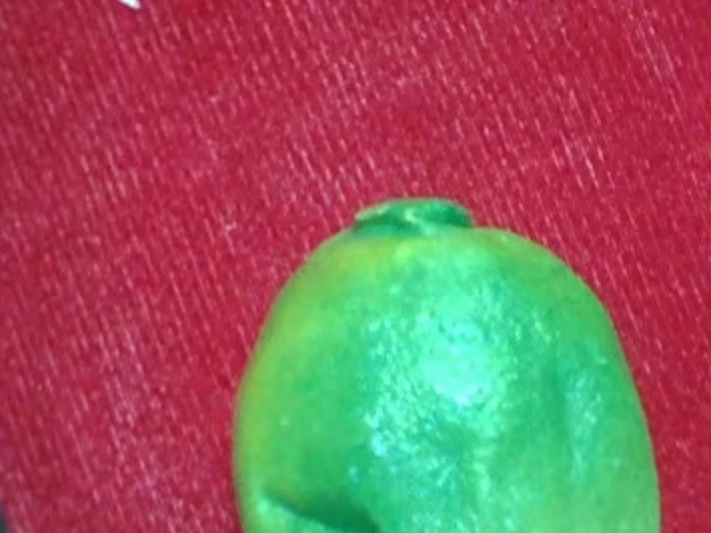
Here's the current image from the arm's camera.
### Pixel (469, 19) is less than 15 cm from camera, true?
No

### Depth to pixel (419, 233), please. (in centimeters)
Roughly 17.1 cm

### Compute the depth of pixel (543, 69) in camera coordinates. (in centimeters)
Roughly 22.4 cm

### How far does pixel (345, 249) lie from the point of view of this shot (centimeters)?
Roughly 17.6 cm

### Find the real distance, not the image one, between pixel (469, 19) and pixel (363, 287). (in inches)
Roughly 3.2 in

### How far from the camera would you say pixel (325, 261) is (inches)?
Roughly 7.0 in

